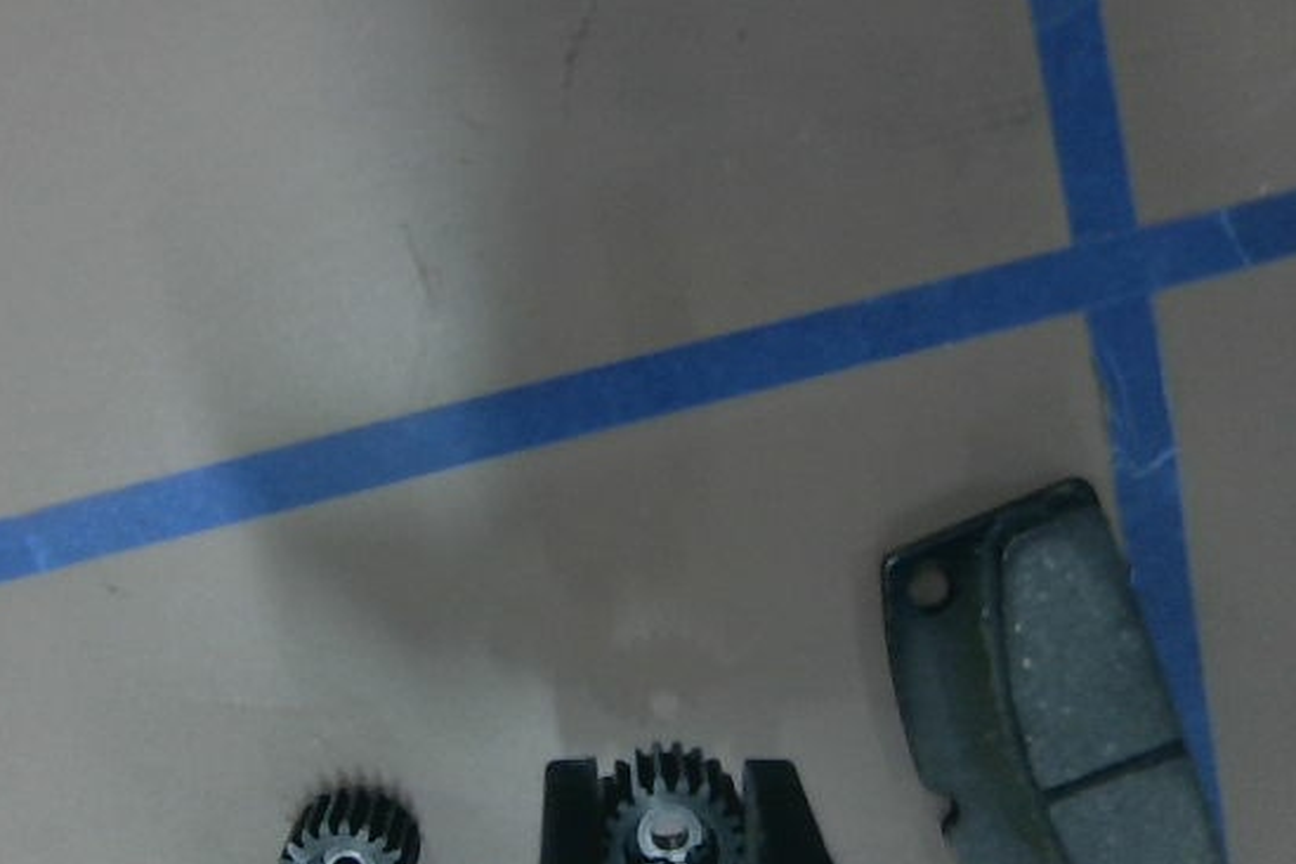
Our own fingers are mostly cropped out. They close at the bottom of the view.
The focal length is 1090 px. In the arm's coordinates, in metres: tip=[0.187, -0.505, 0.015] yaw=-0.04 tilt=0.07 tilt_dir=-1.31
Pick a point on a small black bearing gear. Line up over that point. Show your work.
Small black bearing gear: pixel (659, 832)
Where the gripper would land: (669, 828)
Offset right in the picture ≈ -0.002 m
Offset up in the picture ≈ 0.004 m
Picture right, in the arm's axes = (cos(yaw), sin(yaw)) = (cos(-0.04), sin(-0.04)) = (0.999, -0.040)
Picture up, in the arm's axes = (-sin(yaw), cos(yaw)) = (0.040, 0.999)
Move = offset right × picture right + offset up × picture up = -0.002 × (0.999, -0.040) + 0.004 × (0.040, 0.999) = (-0.002, 0.004) m
Goal = tip + move = (0.187, -0.505) + (-0.002, 0.004) = (0.185, -0.501) m
Distance to move = √((-0.002)² + 0.004²) = 0.004 m
Lined up before moving (within 0.02 m)? 0.004 < 0.02, so yes
